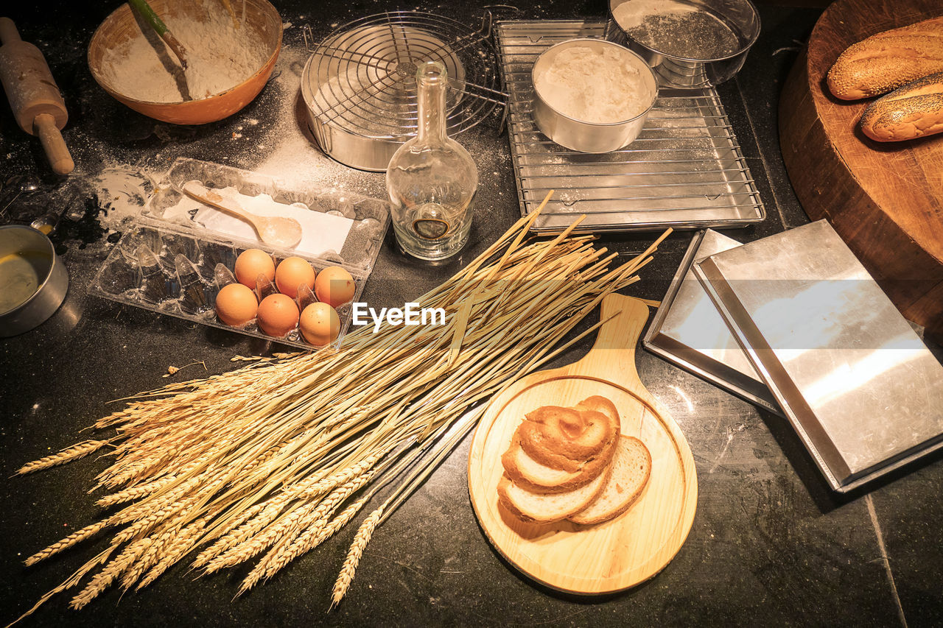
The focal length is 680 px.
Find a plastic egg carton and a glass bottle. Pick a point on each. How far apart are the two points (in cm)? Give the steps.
Plastic egg carton: pixel (205, 252), depth ≈ 67.5 cm
Glass bottle: pixel (432, 178), depth ≈ 67.6 cm
Difference in the image plane ≈ 23.8 cm
Depth difference = 67.6 − 67.5 = 0.1 cm
Total distance = √(difference in the image plane² + depth difference²) = √(23.8² + 0.1²) = 23.8 cm
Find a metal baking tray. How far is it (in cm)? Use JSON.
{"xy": [630, 174], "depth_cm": 73.7}
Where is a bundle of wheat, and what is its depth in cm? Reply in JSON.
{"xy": [326, 422], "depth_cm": 56.1}
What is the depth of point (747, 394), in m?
0.652
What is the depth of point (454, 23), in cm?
87.4
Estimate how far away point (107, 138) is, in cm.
77.1
